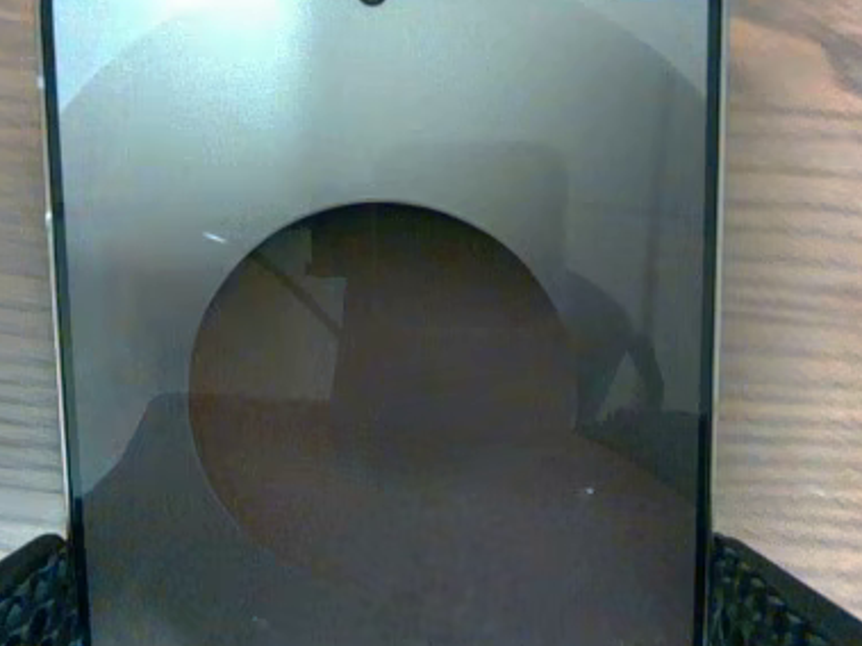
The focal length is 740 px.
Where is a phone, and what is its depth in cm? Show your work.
Pixel: (387, 135)
Opposite edges: (57, 330), (715, 330)
Span in pixels = 715 - 57 = 658 px
True span ≈ 7.9 cm
Depth = focal length × true span / span in pixels = 740 × 7.9 / 658 = 8.9 cm
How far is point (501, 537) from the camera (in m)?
0.091
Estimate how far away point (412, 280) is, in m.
0.087
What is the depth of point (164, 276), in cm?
8.8
